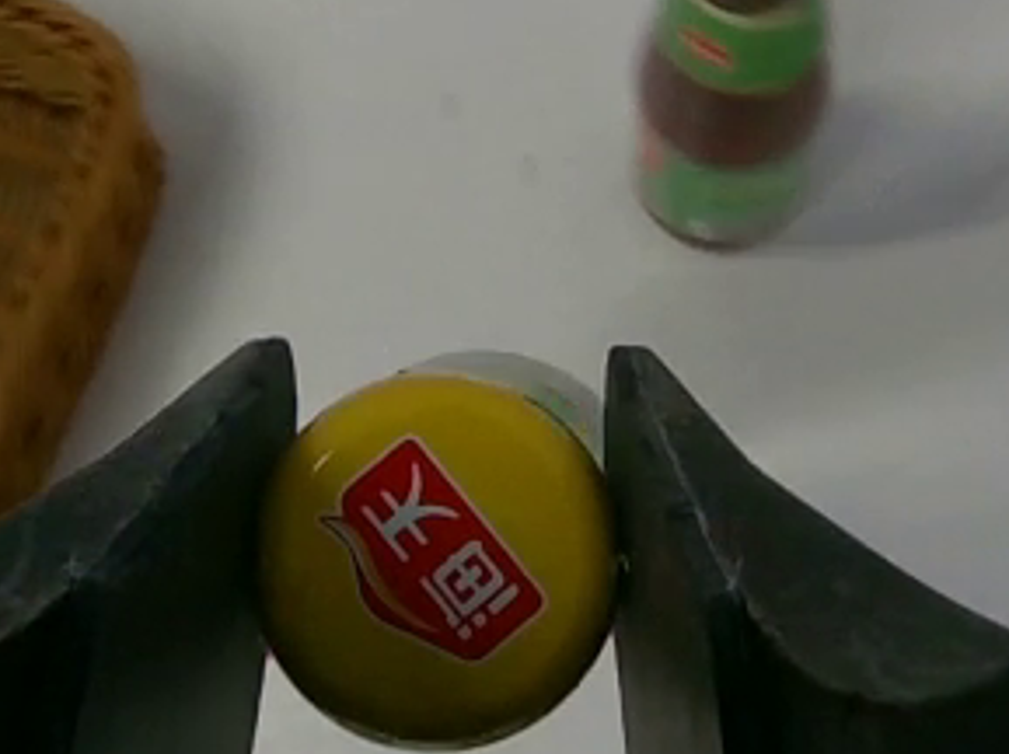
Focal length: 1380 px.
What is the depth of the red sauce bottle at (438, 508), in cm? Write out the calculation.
Actual span ≈ 3.1 cm
Opposite edges: (438, 371), (438, 745)
Apparent span = 745 - 371 = 374 px
Depth = focal length · actual span / apparent span = 1380 · 3.1 / 374 = 11.4 cm
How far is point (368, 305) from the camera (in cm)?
45.5
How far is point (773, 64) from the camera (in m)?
0.319
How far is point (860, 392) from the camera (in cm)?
43.0
